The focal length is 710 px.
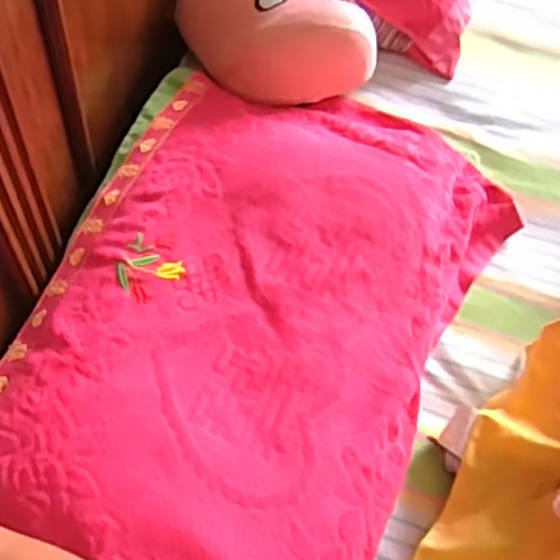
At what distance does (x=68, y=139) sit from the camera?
0.726 metres

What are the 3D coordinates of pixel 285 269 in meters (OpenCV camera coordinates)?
(0.004, -0.011, 0.758)

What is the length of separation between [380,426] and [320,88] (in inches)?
16.53

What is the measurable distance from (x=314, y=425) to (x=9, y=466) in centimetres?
27.9

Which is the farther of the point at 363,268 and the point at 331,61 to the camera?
the point at 331,61

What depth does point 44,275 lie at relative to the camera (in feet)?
2.409

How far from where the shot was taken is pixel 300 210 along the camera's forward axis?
0.783 metres

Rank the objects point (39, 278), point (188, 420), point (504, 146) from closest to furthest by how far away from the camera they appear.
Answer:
1. point (188, 420)
2. point (39, 278)
3. point (504, 146)

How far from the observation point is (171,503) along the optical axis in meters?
0.599

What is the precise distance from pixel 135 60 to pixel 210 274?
30.8 centimetres

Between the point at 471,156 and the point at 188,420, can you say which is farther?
the point at 471,156

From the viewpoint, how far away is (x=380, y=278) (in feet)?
2.539

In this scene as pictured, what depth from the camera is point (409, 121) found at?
935 mm

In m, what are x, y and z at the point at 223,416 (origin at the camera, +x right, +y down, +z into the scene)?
(-0.054, 0.128, 0.662)

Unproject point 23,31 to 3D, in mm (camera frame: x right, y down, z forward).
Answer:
(-210, -202, 570)

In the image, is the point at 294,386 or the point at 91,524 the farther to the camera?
the point at 294,386

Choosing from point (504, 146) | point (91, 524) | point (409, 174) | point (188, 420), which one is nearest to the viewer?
point (91, 524)

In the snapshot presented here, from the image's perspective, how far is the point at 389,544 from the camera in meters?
0.688

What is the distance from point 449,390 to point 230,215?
0.296 meters

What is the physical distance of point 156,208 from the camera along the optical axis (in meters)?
0.751

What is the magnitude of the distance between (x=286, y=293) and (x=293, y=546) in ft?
0.834

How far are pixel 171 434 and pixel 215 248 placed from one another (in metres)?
0.210

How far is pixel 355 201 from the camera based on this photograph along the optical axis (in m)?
0.797
